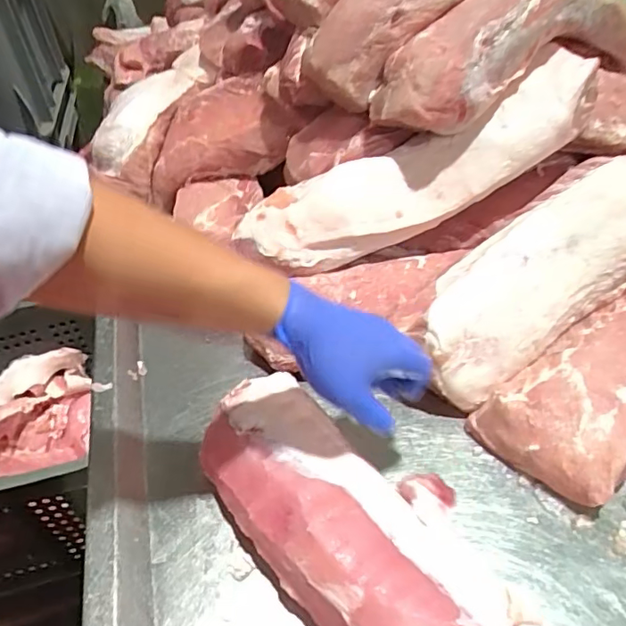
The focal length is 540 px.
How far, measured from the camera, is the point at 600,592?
1.429ft

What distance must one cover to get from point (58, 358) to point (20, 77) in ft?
1.48

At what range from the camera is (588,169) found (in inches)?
25.39

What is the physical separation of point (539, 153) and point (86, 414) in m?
0.78

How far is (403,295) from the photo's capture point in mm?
602

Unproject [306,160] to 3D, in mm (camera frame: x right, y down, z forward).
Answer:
(-9, -198, 693)

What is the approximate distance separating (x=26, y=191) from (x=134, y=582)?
32.4 cm

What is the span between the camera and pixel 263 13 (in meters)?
0.80

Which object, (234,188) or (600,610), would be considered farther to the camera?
(234,188)

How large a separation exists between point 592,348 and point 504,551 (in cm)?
23.1

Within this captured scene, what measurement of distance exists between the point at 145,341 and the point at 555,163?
563mm

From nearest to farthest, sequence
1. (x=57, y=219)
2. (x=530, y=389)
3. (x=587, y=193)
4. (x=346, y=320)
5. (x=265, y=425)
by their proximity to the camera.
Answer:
(x=57, y=219), (x=346, y=320), (x=265, y=425), (x=530, y=389), (x=587, y=193)

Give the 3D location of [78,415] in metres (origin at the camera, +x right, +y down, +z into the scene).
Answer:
(-0.392, 0.172, 0.895)

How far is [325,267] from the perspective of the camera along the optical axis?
628 mm

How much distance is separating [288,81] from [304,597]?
58.0 centimetres

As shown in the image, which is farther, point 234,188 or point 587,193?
point 234,188

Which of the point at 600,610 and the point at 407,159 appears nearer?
the point at 600,610

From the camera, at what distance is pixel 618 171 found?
0.63m

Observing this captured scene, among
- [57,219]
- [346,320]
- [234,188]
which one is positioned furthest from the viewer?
[234,188]

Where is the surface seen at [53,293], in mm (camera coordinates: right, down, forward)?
(-172, -13, 357)

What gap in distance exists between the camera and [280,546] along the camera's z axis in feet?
1.38

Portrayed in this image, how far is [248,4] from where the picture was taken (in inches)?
32.41

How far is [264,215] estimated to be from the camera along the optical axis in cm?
63.5
